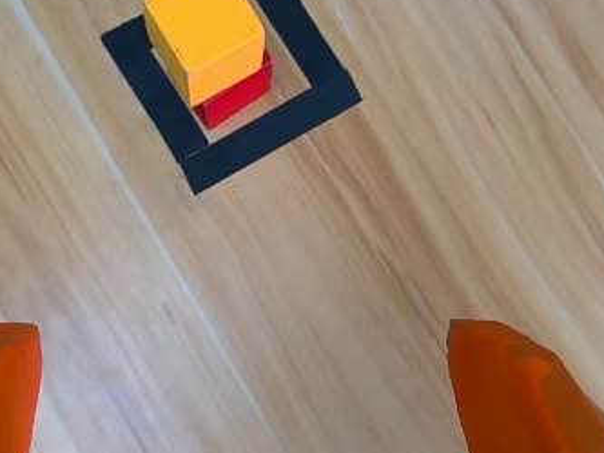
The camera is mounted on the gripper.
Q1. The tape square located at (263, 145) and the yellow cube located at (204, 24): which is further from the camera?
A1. the tape square

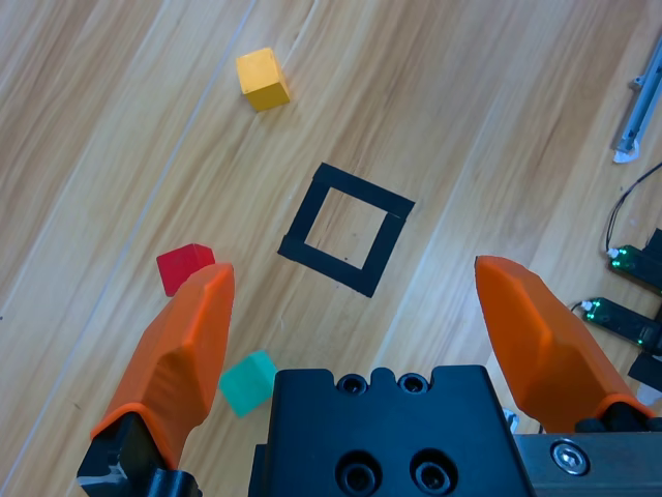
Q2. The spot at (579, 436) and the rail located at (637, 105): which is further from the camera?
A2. the rail located at (637, 105)

